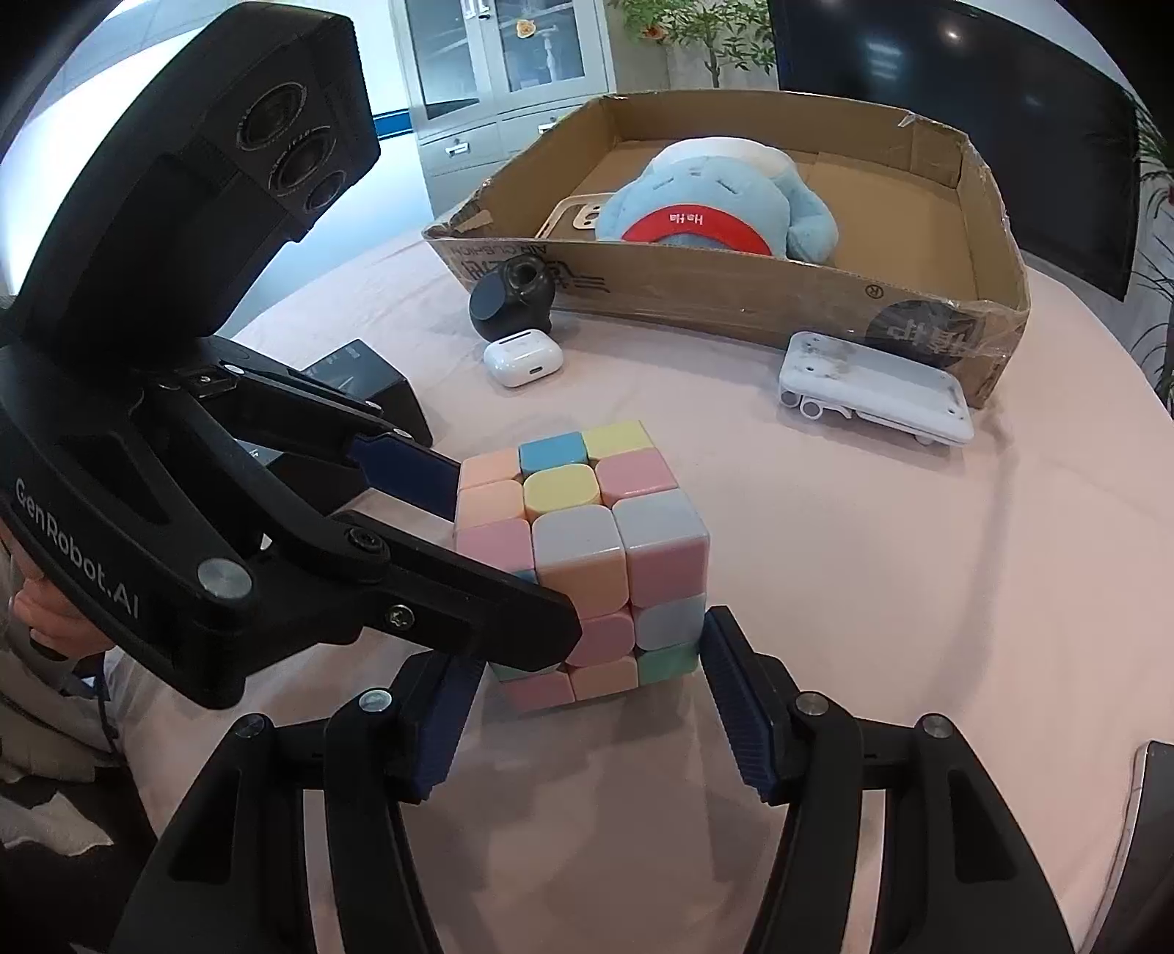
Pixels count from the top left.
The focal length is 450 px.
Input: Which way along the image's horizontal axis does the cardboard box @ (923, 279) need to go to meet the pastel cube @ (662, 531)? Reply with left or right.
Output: Left
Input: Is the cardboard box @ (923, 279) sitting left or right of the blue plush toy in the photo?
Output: Right
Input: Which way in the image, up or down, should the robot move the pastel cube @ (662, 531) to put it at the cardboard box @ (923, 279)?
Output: Up
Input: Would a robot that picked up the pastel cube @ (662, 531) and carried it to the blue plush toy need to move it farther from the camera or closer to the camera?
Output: Farther
